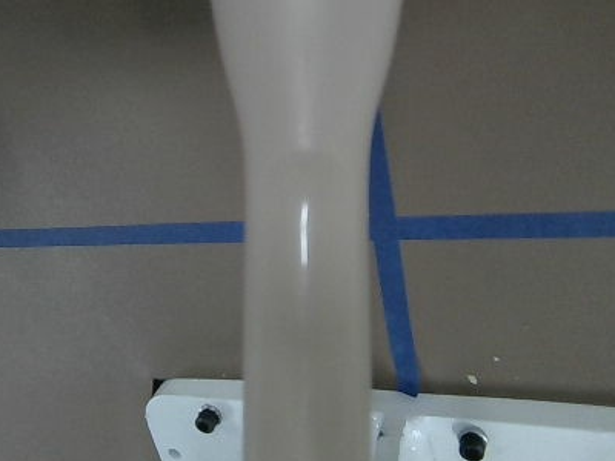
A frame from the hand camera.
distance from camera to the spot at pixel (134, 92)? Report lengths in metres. 0.277
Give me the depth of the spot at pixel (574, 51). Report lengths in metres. 0.225
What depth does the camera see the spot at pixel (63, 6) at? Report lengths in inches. 10.5
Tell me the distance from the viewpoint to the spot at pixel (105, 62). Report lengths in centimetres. 27.4
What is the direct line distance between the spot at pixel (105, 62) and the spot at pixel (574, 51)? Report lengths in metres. 0.169
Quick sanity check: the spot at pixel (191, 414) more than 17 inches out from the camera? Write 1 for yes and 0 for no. 0
